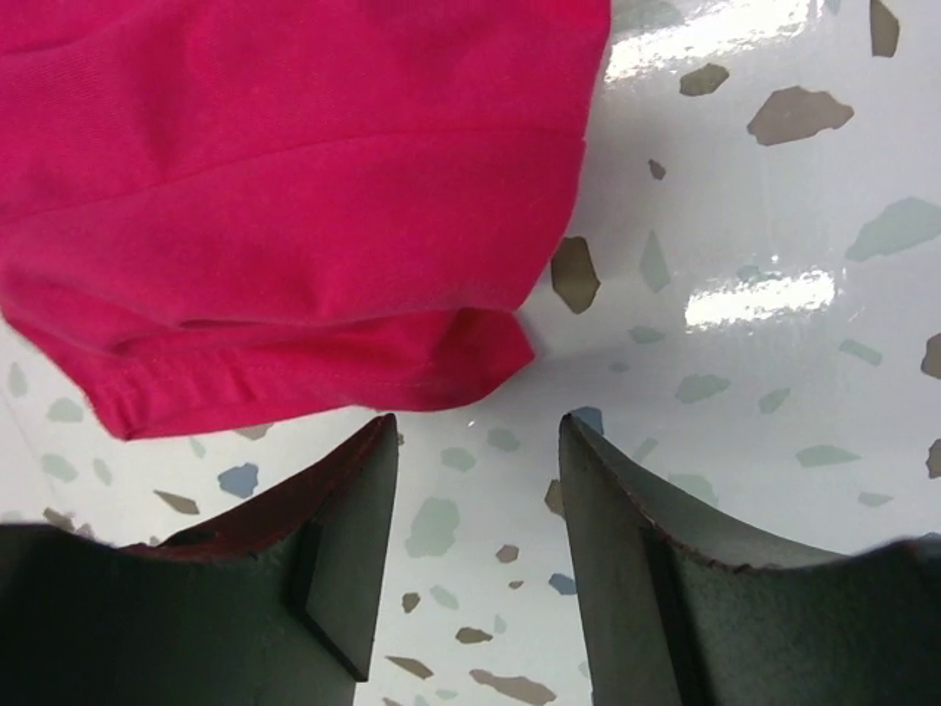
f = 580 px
**Question:** Could you estimate how far the pink fabric at (x=280, y=209) is from the camera (inches)? Digits only.
**Answer:** 5.0

**Question:** Where does the pink fabric at (x=280, y=209) sit, left or right, with respect to the gripper?
**Answer:** left

